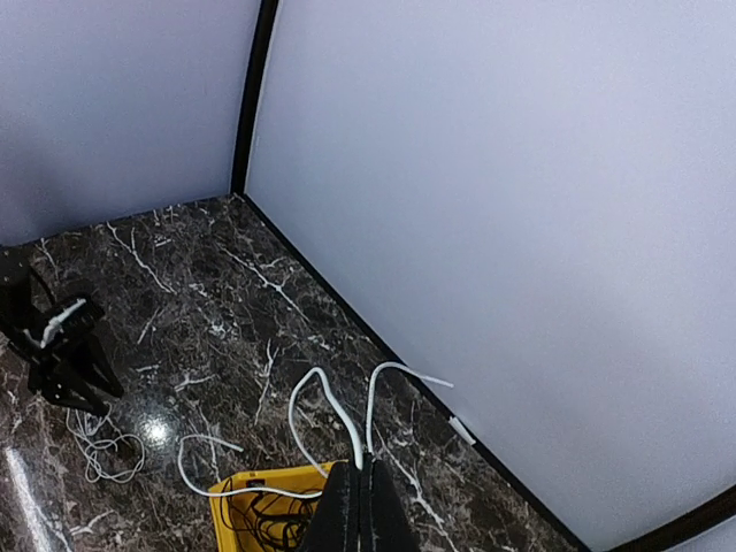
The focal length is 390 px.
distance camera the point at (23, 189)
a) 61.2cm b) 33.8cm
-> a) 61.2cm
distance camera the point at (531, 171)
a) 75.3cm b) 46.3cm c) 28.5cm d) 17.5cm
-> b) 46.3cm
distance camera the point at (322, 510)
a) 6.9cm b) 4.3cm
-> a) 6.9cm
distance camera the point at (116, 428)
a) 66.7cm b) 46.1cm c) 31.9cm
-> b) 46.1cm
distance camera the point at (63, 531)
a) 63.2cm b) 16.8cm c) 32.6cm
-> c) 32.6cm
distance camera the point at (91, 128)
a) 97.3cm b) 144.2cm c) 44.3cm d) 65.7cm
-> d) 65.7cm
